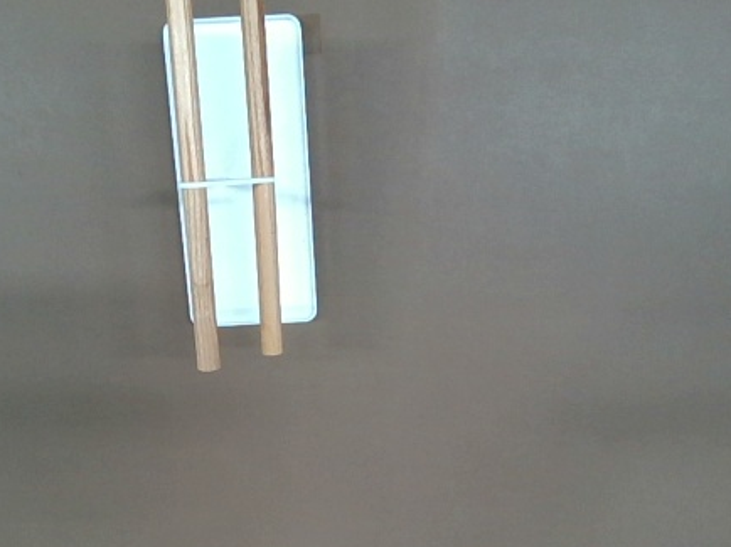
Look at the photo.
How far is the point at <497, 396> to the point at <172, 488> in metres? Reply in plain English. I'd say 0.299 m.
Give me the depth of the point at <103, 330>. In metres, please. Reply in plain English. Its depth is about 0.532 m.
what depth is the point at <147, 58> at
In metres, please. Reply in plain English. Depth: 0.507 m.
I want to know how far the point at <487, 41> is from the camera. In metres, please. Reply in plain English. Maybe 0.529 m.
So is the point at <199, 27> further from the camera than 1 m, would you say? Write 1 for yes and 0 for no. 0
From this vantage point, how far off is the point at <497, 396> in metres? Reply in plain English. Looks like 0.571 m.
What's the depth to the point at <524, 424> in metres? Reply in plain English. Close to 0.577 m.
